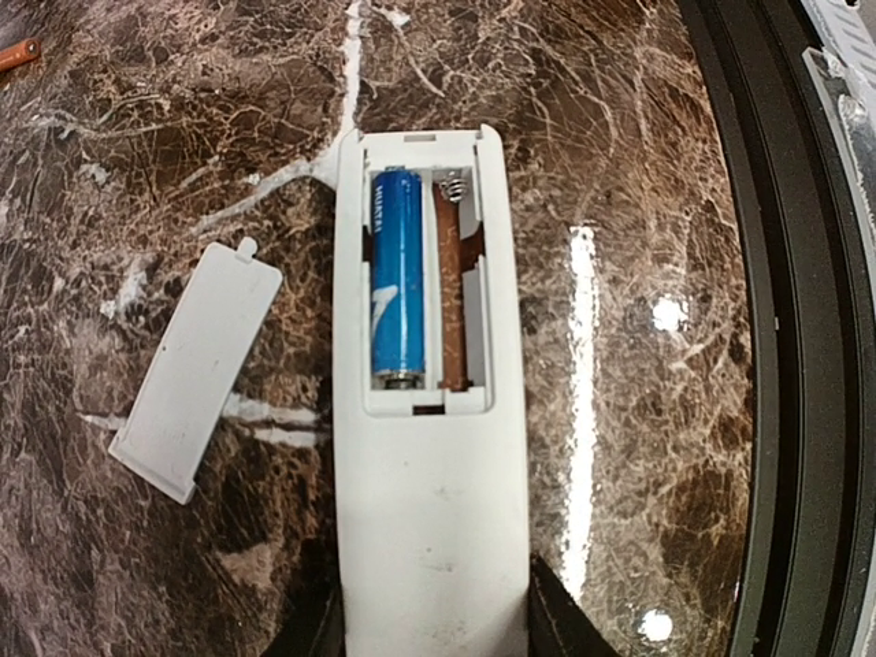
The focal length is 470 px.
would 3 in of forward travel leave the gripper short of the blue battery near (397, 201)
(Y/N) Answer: N.
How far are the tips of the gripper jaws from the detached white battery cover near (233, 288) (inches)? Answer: 3.3
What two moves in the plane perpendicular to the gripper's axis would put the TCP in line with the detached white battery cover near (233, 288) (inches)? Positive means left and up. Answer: +2.0, +2.1
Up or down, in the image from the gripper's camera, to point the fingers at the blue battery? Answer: up
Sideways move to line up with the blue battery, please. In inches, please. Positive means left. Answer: +0.3
